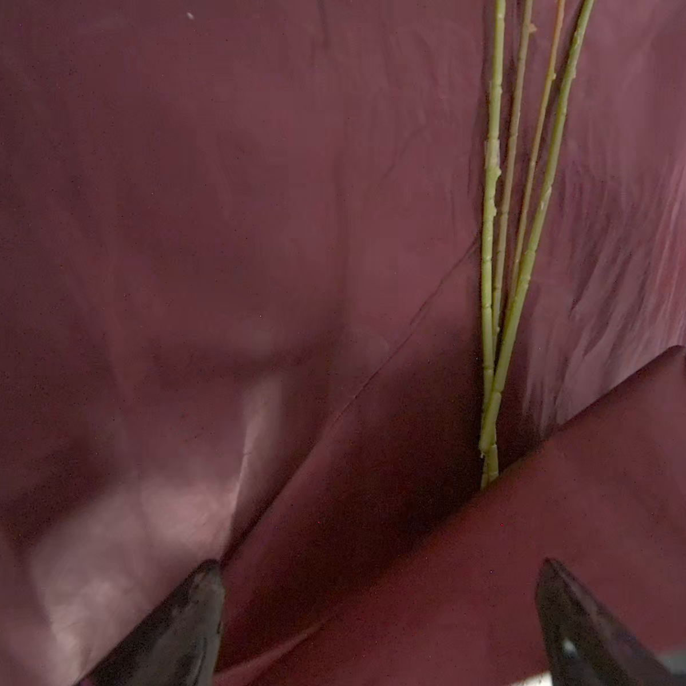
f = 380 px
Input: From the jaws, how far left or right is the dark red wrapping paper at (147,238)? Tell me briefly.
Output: 2.7 inches to the left, roughly.
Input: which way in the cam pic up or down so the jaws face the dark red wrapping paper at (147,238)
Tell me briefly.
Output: Should be up.
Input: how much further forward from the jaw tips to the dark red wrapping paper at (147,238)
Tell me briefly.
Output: Still 2.3 inches.
